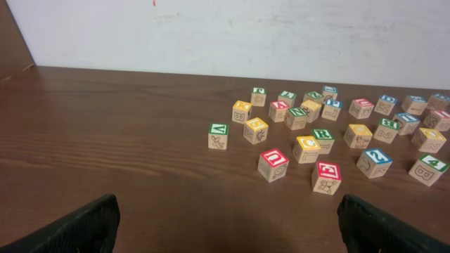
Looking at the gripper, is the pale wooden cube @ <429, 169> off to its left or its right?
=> My answer: right.
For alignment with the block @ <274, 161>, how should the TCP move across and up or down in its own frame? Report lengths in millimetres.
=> Go 66 mm right and 108 mm down.
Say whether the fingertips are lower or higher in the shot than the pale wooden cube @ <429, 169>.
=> In the shot, the fingertips appear lower than the pale wooden cube @ <429, 169>.
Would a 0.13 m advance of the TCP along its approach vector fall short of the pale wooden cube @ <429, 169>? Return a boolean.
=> true
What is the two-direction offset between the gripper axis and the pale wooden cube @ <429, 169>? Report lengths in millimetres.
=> It's 285 mm right and 121 mm down.
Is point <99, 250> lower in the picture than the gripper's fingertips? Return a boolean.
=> True.
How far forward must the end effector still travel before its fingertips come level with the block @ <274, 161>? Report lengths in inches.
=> 7.5 in or so.
